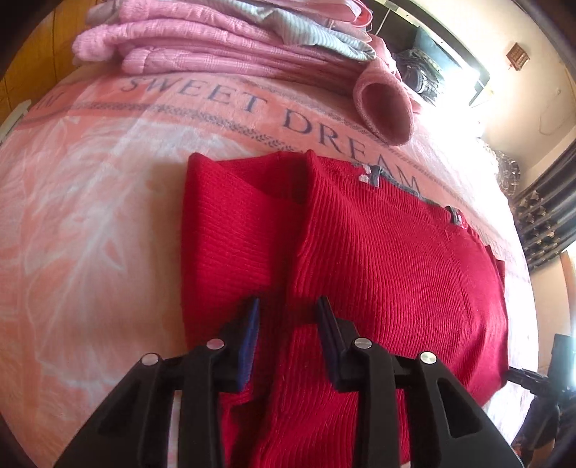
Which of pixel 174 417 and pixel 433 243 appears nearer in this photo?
pixel 174 417

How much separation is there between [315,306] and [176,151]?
15.2cm

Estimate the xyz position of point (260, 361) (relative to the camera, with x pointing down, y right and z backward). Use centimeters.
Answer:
(6.0, -1.4, -10.2)

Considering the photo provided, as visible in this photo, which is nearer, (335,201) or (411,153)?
(335,201)

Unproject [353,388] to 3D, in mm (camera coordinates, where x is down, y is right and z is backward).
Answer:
(52, 24, -65)

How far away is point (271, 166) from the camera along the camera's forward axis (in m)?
0.168

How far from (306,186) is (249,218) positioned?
0.186 feet

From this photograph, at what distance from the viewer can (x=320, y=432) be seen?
0.303 ft

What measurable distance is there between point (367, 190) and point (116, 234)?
0.699ft

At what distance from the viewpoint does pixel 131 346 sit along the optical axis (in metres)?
0.088

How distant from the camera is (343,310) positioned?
11.9 cm

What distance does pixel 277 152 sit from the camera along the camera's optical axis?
17.7 cm

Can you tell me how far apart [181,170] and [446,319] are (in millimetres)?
244

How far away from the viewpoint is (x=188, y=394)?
0.050 meters

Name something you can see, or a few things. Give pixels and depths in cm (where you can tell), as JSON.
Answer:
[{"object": "red knit sweater", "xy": [378, 270], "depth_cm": 14.0}, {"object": "blanket", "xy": [90, 216]}, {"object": "pink cuff", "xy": [385, 104], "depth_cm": 24.1}]

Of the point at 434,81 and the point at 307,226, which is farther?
the point at 434,81

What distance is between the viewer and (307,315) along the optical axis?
0.372ft

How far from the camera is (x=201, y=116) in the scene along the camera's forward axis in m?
0.171
